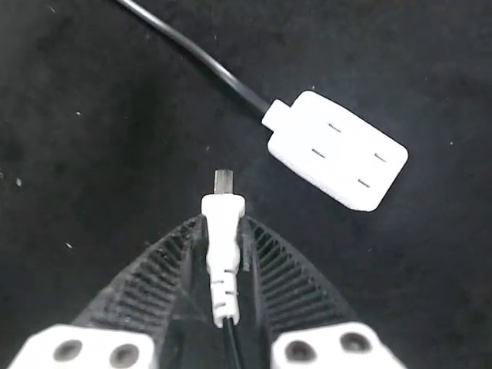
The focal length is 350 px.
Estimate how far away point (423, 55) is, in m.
0.15
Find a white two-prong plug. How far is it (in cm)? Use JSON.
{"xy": [221, 234], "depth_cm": 12.4}
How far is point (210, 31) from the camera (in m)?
0.15
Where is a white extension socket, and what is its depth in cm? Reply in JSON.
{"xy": [338, 150], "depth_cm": 13.5}
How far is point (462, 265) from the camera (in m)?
0.15
